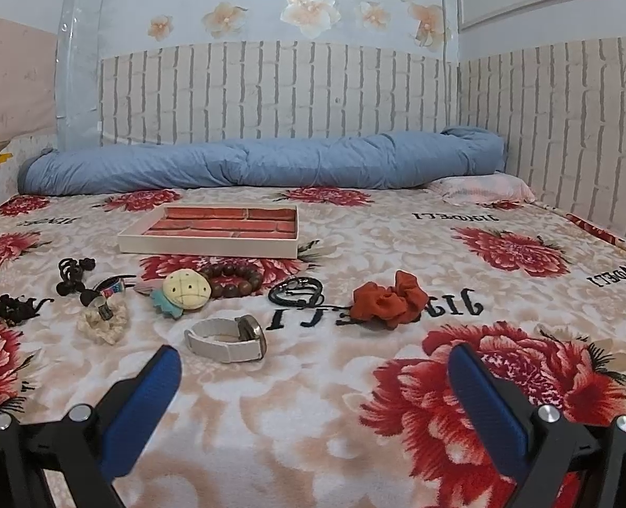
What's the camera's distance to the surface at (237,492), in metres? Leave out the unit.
0.158
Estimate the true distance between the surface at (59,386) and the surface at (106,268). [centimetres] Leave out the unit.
29.1
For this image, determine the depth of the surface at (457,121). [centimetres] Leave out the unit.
149.8
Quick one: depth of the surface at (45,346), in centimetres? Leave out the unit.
26.1
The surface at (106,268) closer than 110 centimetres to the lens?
Yep
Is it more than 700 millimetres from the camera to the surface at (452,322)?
Nope
